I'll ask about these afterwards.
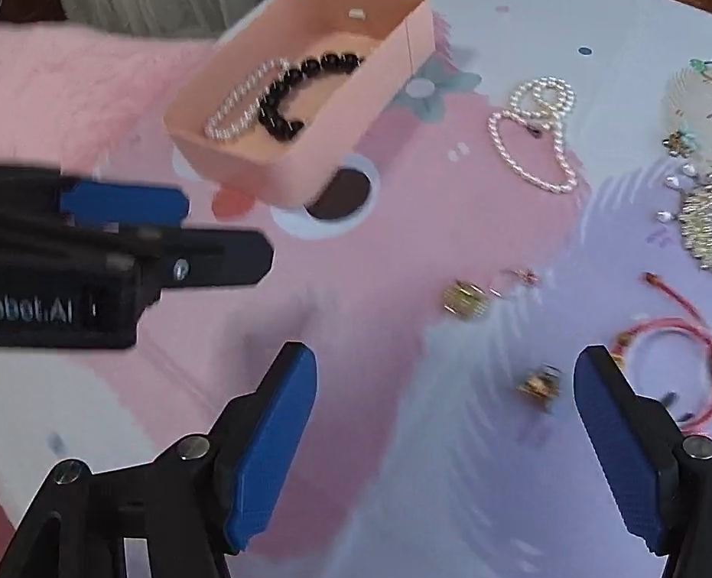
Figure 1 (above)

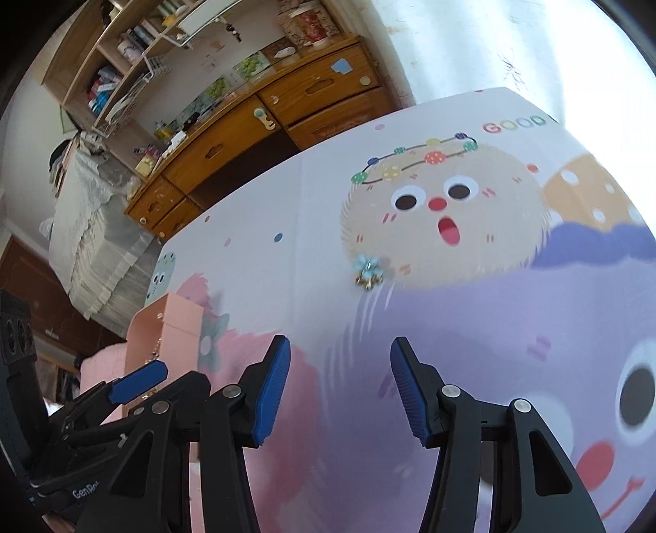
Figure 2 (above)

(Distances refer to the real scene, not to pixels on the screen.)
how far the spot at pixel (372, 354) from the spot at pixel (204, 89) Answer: 1436mm
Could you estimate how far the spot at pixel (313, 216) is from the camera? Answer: 223mm
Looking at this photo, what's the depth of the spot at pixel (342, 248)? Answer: 190mm
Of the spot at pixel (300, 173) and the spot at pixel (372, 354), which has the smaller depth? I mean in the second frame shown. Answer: the spot at pixel (372, 354)
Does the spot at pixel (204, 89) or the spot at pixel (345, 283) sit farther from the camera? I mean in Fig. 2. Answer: the spot at pixel (204, 89)
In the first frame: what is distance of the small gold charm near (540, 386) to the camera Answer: 202mm
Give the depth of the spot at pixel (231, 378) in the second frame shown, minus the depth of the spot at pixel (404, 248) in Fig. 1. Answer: -70mm
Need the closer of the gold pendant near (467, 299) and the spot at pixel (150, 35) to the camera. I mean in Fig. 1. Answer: the gold pendant near (467, 299)
